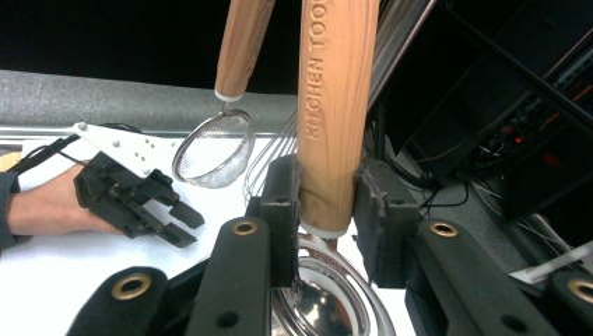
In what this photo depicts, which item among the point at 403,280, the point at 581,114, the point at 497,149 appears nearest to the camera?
the point at 403,280

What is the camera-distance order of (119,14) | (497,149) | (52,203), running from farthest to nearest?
(497,149) → (119,14) → (52,203)

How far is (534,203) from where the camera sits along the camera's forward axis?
4.557 feet

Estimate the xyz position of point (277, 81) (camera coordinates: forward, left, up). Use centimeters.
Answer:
(151.1, 9.1, 42.5)

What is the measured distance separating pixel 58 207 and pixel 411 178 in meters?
1.596

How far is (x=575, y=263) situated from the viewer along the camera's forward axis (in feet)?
4.381

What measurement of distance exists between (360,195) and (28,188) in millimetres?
461

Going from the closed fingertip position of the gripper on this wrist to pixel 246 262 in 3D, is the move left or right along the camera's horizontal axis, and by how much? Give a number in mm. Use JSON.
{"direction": "left", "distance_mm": 19}

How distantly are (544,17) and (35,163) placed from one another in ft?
5.073

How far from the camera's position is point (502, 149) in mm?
1681

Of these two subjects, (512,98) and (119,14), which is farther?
(512,98)

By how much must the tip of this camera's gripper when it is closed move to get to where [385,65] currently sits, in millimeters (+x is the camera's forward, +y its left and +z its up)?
(26, -32, 53)

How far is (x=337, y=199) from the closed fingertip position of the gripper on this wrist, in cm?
1.4

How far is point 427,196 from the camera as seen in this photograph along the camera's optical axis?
5.382ft

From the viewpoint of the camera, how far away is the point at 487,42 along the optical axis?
39.81 inches

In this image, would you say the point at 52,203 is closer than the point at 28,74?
Yes

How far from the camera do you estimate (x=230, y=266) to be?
0.194 feet

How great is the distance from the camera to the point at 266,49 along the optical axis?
1359mm

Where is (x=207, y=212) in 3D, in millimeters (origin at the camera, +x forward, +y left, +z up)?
(438, 127, -64)

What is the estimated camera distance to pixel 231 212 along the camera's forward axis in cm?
45.1

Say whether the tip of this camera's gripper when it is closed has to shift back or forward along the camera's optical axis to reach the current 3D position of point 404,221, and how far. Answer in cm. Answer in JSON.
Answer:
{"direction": "back", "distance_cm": 3.8}

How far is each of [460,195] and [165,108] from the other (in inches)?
64.53

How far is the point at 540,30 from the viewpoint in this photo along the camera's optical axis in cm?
113.4

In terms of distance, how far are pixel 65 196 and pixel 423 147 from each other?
5.200 feet

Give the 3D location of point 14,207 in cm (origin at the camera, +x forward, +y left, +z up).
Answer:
(30.8, 28.7, -4.1)

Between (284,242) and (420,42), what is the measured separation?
1.475 m

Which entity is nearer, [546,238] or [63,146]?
[63,146]
